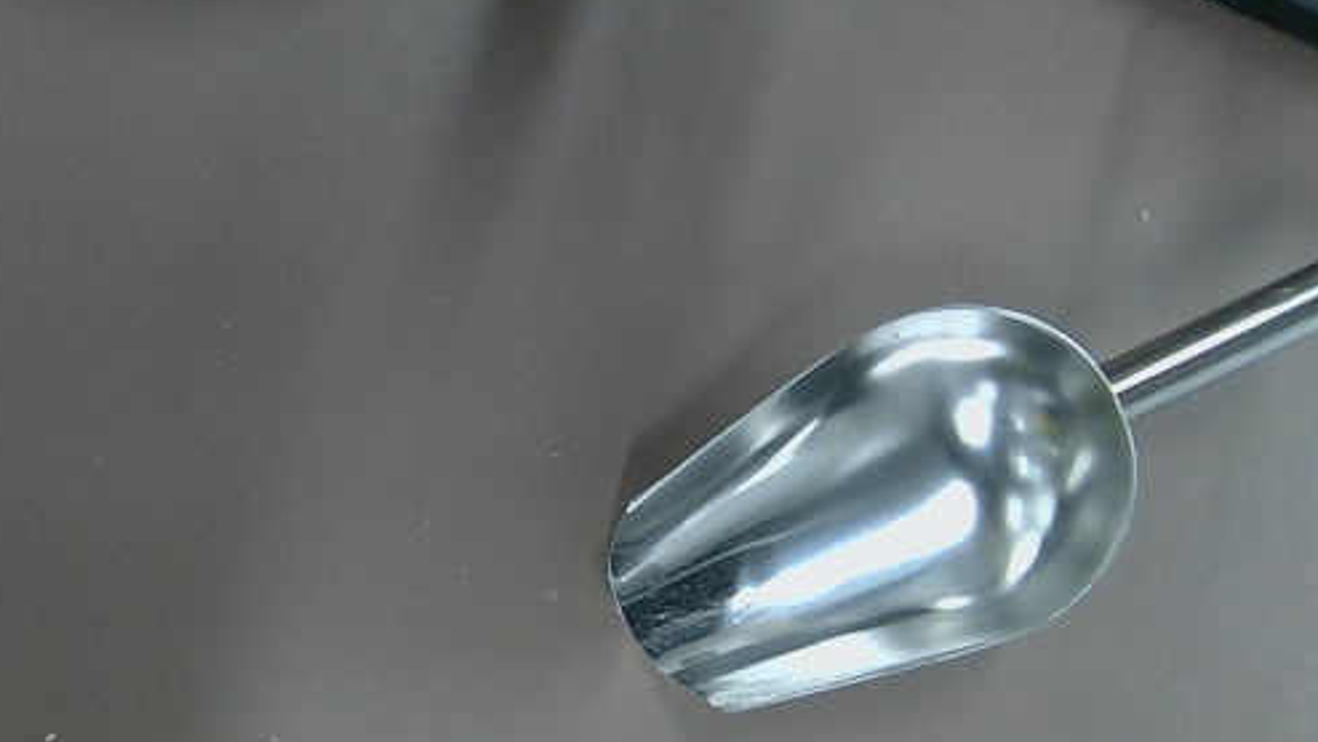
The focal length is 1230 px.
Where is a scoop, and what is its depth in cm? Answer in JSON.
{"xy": [924, 497], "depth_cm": 35.8}
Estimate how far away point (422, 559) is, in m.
0.370
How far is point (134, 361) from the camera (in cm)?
36.1
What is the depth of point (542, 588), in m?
0.374
